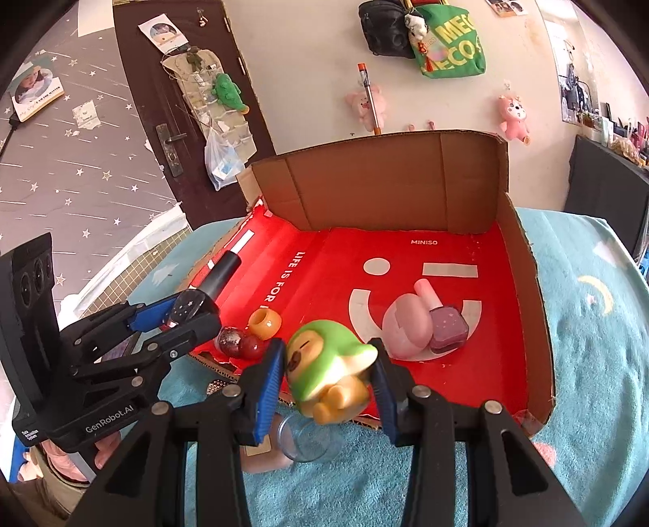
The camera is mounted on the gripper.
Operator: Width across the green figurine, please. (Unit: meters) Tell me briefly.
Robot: Looks like 0.035m.
